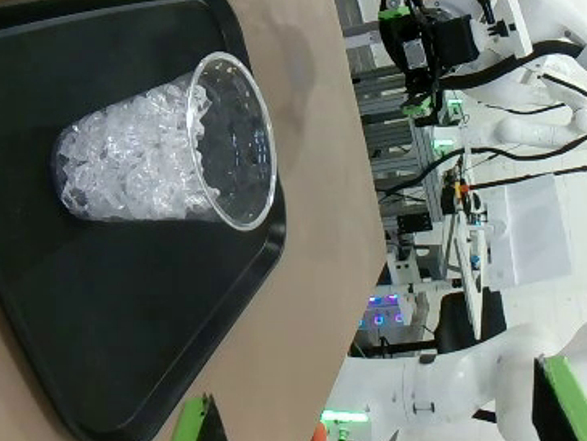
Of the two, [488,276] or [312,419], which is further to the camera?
[488,276]

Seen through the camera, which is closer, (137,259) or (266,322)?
(137,259)

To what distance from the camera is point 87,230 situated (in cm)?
33.9

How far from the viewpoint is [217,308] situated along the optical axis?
0.462m

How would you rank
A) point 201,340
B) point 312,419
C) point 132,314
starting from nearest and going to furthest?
1. point 132,314
2. point 201,340
3. point 312,419

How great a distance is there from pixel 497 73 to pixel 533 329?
16.42 inches

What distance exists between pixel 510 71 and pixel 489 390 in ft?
1.558

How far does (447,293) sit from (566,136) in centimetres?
119.6

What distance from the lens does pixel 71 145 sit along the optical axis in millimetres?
306

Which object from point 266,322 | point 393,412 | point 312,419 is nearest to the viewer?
point 266,322

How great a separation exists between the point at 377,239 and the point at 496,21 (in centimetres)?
43.1

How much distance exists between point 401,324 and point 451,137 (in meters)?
1.067

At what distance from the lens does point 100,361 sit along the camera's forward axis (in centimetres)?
33.3

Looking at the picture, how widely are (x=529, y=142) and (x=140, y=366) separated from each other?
227.1 centimetres

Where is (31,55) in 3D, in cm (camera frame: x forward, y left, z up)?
(30.2, 15.2, 9.3)

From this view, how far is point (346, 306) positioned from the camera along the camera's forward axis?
752 millimetres

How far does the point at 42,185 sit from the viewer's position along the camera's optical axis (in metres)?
0.307

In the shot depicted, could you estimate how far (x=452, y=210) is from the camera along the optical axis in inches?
99.16

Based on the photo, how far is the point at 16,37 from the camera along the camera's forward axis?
290mm

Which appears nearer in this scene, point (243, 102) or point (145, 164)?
point (145, 164)

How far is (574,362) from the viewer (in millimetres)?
728

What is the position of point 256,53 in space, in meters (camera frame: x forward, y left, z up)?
(0.581, 0.041, 0.171)

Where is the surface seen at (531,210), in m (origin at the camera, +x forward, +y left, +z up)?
(2.485, -1.080, 0.049)
